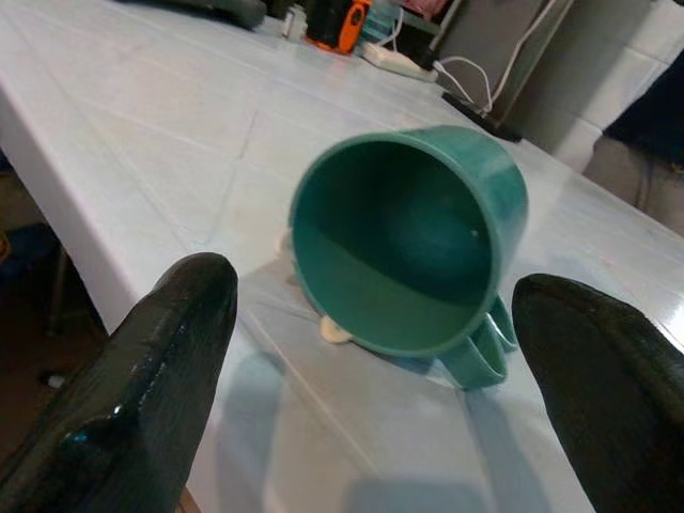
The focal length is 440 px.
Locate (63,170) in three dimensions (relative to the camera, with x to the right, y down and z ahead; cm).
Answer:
(-13.1, -3.9, 19.7)

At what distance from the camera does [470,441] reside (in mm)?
161

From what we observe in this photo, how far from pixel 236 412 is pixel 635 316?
111mm

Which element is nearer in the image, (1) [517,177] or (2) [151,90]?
(1) [517,177]

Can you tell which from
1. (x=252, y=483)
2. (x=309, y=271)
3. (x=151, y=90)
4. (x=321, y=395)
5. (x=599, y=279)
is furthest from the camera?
(x=599, y=279)

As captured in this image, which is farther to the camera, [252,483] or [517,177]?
[517,177]

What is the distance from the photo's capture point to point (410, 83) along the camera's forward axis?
0.762m

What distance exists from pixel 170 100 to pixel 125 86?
3.0 cm

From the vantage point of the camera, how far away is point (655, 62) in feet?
3.419

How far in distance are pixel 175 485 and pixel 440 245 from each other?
0.556ft

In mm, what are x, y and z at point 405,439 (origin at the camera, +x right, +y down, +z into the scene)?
(21, 65, 150)

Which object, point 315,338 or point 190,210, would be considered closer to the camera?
point 315,338

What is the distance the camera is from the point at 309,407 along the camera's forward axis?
0.146 meters

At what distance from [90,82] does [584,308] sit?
12.28 inches

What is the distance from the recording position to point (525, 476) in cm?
15.8

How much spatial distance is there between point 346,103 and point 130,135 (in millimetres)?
280

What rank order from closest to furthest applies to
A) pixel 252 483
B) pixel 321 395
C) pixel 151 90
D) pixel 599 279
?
pixel 252 483 < pixel 321 395 < pixel 151 90 < pixel 599 279

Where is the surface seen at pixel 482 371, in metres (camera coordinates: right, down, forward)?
(0.054, 0.047, 0.171)

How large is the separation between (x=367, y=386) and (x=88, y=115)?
0.215 metres

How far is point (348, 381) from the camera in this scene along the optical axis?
0.531 ft

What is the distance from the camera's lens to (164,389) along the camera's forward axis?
0.061 m

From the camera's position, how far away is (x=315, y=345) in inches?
6.67

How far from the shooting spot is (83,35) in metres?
0.335
